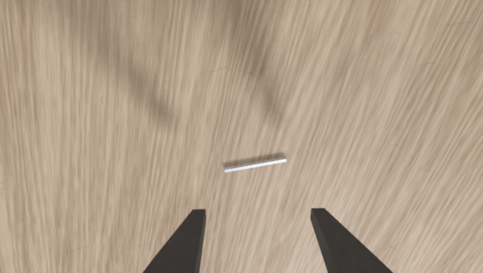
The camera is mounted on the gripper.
The left-right offset of the surface at (217, 126) with respect to the end effector is 0.020 meters left.
Laterally, the surface at (461, 255) lies away from the gripper tips by 0.139 meters right.
Along the tool axis, the driver bit sits beyond the tool tip by 0.028 meters.
The end effector reaches the surface at (54, 244) with its fingertips after moving 0.122 meters left, 0.046 meters down and 0.029 meters forward.
In image space, the end effector points at the surface at (217, 126) after moving up.
Per the wrist feed, pointing the jaws at the surface at (461, 255) needs a move down.
